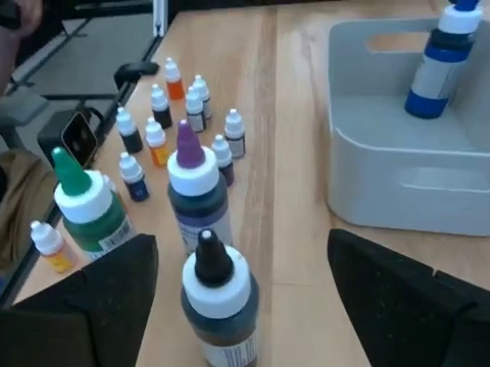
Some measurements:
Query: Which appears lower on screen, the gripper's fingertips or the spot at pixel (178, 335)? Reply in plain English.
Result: In the image, the spot at pixel (178, 335) appears lower than the gripper's fingertips.
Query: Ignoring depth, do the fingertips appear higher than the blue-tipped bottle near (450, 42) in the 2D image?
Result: No.
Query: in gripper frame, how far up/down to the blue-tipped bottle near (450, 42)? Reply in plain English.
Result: The TCP, moving up or down in the gripper's own frame to center on the blue-tipped bottle near (450, 42), needs to go 2.8 inches up.
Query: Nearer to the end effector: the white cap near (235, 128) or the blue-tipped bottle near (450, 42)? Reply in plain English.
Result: When the blue-tipped bottle near (450, 42) and the white cap near (235, 128) are compared by distance to the fingertips, the closer is the white cap.
